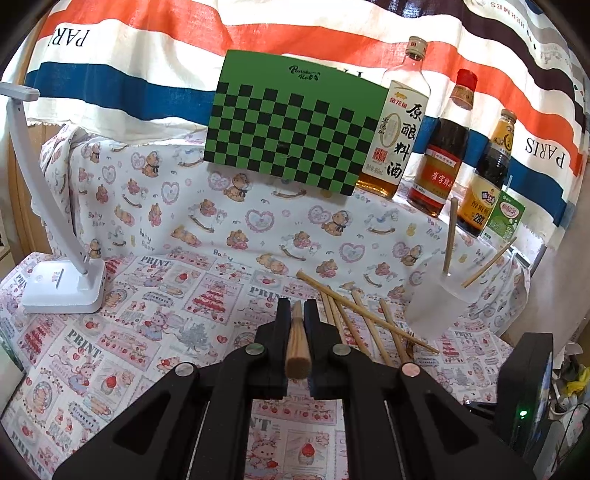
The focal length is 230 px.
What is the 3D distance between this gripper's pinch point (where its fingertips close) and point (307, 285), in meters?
0.195

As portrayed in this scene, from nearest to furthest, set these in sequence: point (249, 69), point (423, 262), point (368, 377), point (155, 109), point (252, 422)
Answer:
point (368, 377) → point (252, 422) → point (249, 69) → point (155, 109) → point (423, 262)

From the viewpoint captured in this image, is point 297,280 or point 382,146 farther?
point 297,280

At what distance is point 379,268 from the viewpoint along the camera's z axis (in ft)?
1.049

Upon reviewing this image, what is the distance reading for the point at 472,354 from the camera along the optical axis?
258mm

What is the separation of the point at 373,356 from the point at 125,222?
16.03 inches

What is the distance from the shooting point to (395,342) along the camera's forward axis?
261 millimetres

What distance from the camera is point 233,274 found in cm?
30.0

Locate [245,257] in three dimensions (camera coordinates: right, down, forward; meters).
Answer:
(-0.067, 0.015, 0.313)

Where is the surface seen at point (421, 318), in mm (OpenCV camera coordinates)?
(183, 103, 276)

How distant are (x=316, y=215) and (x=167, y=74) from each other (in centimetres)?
28.1

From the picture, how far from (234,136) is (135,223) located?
0.708ft

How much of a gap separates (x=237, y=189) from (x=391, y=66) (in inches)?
12.38

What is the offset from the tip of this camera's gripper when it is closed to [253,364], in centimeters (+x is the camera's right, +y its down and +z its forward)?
(-1.4, 0.7, -5.8)

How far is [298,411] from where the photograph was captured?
160 mm

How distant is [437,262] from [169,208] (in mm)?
408

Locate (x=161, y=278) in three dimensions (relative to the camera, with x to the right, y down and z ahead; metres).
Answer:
(-0.170, 0.040, 0.253)

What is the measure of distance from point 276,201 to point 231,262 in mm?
113

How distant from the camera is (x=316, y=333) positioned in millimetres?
92

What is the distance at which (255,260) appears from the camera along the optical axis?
317 millimetres

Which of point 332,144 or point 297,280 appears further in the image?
point 297,280

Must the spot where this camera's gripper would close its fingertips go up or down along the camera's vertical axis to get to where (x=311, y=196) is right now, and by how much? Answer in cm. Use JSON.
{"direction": "up", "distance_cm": 9.5}

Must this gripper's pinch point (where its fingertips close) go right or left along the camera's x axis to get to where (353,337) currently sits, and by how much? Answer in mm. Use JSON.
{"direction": "right", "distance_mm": 74}

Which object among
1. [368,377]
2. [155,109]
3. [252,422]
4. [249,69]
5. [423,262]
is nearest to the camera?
[368,377]

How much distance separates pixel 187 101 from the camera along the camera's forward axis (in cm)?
24.0

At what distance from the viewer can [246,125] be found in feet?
0.674

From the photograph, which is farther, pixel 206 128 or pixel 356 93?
pixel 206 128
